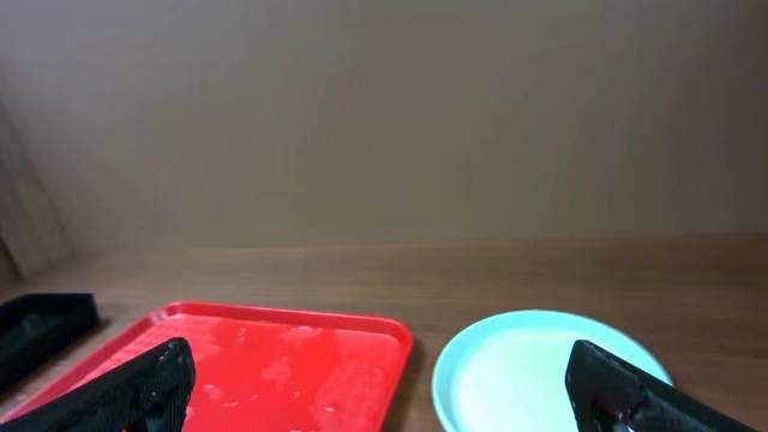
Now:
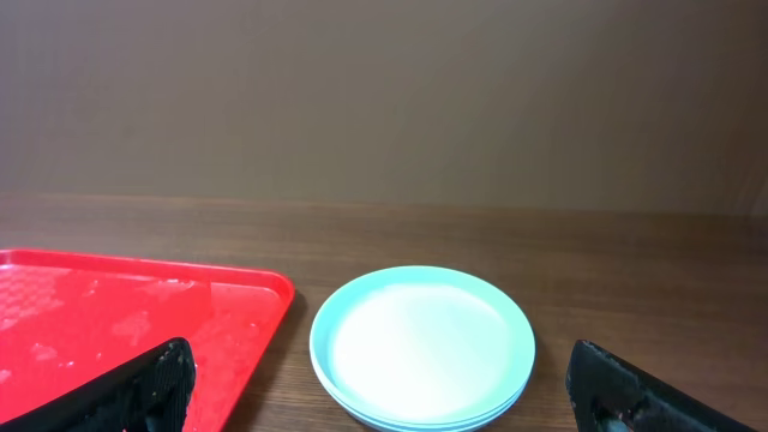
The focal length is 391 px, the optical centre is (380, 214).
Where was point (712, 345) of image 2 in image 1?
out of view
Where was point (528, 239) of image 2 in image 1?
[654, 273]
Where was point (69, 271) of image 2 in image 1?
[222, 320]
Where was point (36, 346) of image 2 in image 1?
[207, 387]
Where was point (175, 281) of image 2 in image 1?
[306, 328]
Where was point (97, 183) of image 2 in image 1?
[233, 238]
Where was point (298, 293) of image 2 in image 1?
[415, 339]
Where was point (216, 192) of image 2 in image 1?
[330, 240]
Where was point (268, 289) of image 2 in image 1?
[387, 336]
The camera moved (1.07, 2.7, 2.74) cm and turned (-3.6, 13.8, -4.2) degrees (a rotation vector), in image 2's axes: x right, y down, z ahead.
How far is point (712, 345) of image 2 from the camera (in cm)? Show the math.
Match in image 1: out of view, so can't triangulate
Depth: about 34.8 cm
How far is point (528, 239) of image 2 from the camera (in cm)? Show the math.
Match in image 1: (654, 273)
Lens distortion: small
Corrected for the turn = (654, 273) rotated by (3.6, -13.8, 4.2) degrees = (527, 257)
Shift in y = 257 - 239 = 18 px
Pixels from centre = 257 - 214 = 43 px
Depth = (focal length * move down - pixels from centre * move ahead) / shift = (391 * 2.7 - 43 * 2.74) / 18 = (1055.7 - 117.82) / 18 = 937.88 / 18 = 52.1 cm
